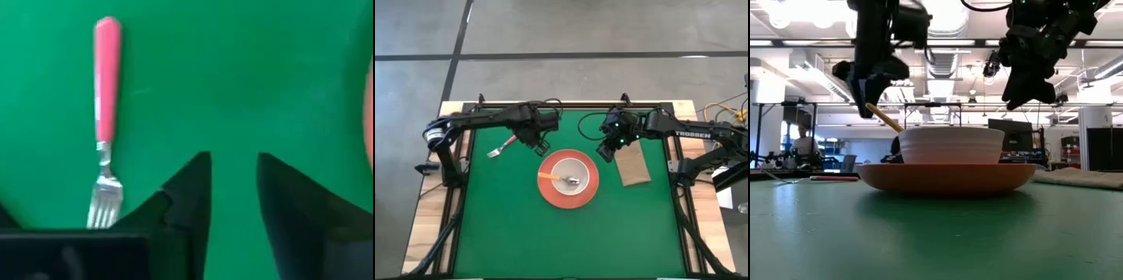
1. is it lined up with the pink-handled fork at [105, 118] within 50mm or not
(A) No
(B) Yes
(A)
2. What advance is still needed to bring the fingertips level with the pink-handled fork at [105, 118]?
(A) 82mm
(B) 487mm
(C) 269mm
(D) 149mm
(D)
